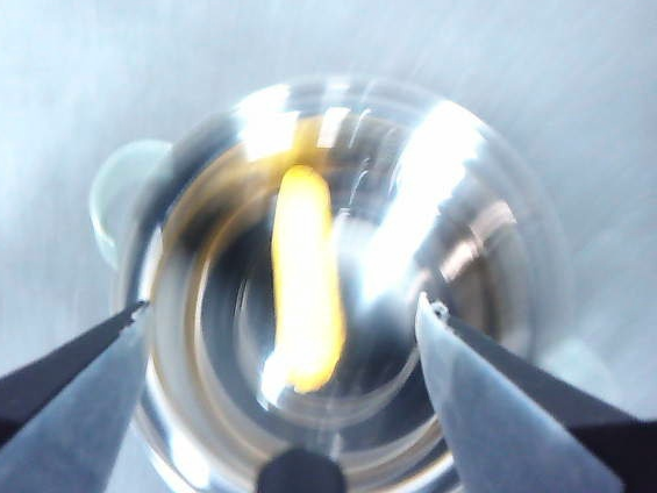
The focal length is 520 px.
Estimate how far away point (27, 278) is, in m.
0.445
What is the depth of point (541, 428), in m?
0.081
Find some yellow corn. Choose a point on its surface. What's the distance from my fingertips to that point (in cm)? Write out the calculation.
Where the fingertips would meet: at (293, 313), depth ≈ 13.4 cm
Yellow corn: at (306, 279), depth ≈ 32.7 cm
Forward = object depth − fingertip depth = 32.7 − 13.4 = 19.3 cm
Right of the fingertips ≈ 0.8 cm
Down from the fingertips ≈ 1.6 cm
Straight-line distance = √(forward² + right² + down²) = √(19.3² + 0.8² + 1.6²) = 19.4 cm
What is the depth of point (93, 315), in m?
0.430
